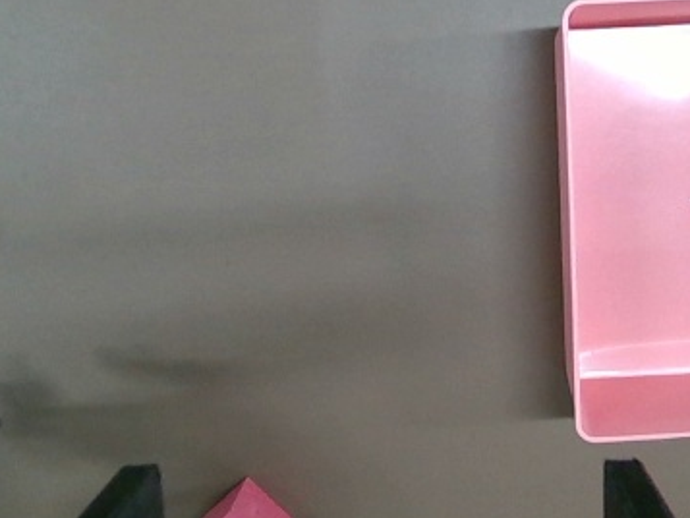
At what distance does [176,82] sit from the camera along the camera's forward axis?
63.6 cm

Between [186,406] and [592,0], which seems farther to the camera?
[186,406]

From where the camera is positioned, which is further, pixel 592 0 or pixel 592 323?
pixel 592 323

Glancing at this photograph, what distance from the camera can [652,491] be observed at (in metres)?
0.132

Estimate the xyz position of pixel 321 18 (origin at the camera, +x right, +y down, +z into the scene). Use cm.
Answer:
(-1.9, -19.8, 60.8)

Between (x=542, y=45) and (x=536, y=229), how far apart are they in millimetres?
153

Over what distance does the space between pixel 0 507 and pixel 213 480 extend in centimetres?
20.0

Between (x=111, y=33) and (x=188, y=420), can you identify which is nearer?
(x=111, y=33)

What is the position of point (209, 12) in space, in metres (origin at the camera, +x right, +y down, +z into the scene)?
(-0.111, -0.204, 0.619)

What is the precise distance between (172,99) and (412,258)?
0.242 meters

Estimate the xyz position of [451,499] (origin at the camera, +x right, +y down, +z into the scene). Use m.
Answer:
(0.097, 0.215, 0.683)

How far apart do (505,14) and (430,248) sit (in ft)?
0.671

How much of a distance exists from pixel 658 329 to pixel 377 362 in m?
0.244

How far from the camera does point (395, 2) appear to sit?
1.960 ft

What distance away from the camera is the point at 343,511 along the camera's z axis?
699 millimetres

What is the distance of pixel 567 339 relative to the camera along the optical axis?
0.616 metres

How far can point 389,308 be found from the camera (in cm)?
65.3

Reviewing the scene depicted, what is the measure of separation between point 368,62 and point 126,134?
21.4cm

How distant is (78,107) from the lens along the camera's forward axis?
0.651 metres

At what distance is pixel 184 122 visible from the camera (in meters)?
0.642

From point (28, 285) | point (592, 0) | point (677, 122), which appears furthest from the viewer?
point (28, 285)

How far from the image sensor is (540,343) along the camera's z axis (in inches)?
25.24

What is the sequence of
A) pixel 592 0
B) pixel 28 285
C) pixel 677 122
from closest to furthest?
pixel 592 0 < pixel 677 122 < pixel 28 285
